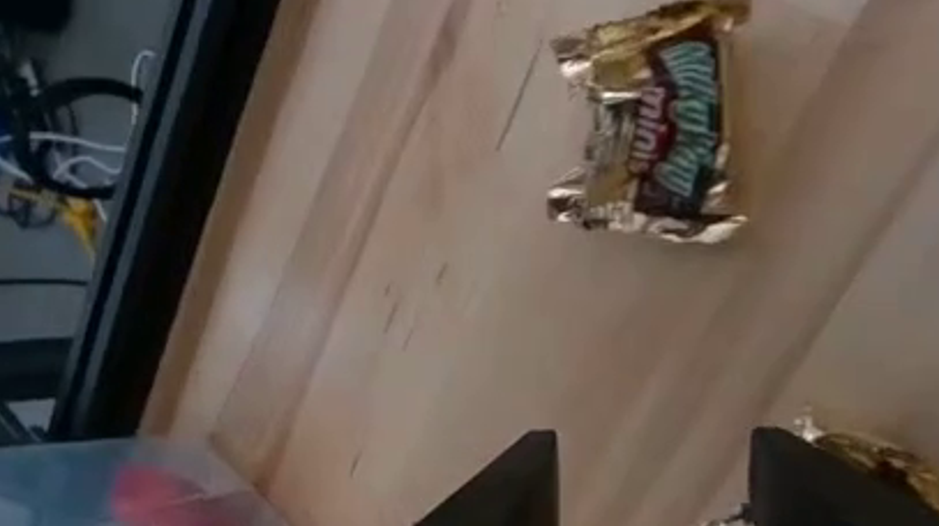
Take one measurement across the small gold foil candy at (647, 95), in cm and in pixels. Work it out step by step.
Actual size ≈ 4.1 cm
Edge pixels: (646, 233), (649, 12)
Size in pixels = √((649 - 646)² + (233 - 12)²) = 221 px
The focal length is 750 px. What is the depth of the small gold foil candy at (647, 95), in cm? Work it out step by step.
Depth = focal length · actual size / size in pixels = 750 · 4.1 / 221 = 13.9 cm
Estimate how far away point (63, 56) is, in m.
1.901
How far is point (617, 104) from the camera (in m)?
0.138
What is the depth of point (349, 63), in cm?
20.2
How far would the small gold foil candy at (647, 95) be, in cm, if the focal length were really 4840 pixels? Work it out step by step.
Depth = focal length · actual size / size in pixels = 4840 · 4.1 / 221 = 89.8 cm
